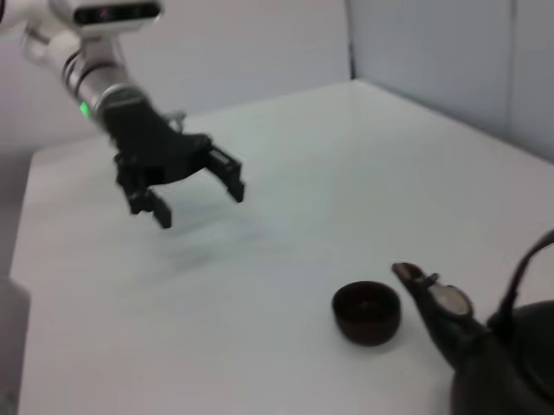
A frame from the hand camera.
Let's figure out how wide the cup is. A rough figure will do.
The breadth of the cup is about 2 inches.
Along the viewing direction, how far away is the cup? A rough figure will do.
From the viewpoint of this photo, the cup is 16 inches away.
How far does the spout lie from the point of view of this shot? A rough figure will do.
The spout appears at a camera distance of 11 inches.
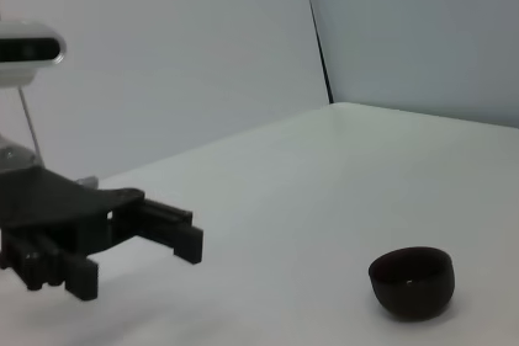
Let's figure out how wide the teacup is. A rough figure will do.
The breadth of the teacup is about 2 inches.
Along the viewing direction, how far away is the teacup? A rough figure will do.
From the viewpoint of this photo, the teacup is 19 inches away.
